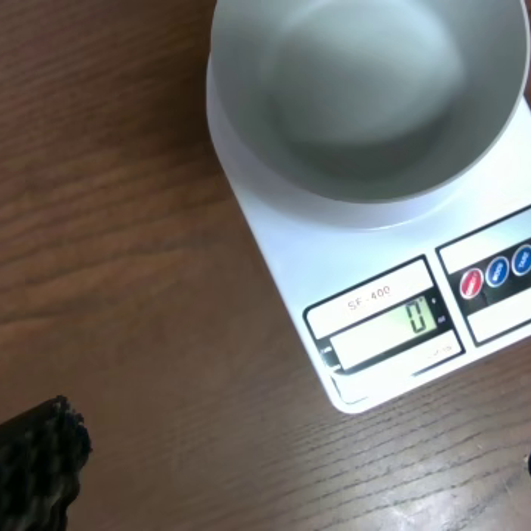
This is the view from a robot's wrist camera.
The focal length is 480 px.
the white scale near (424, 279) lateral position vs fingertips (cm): right 6
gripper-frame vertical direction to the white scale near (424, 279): down
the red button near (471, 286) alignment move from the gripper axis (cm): right 8, down 4
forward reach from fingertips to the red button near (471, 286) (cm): 14
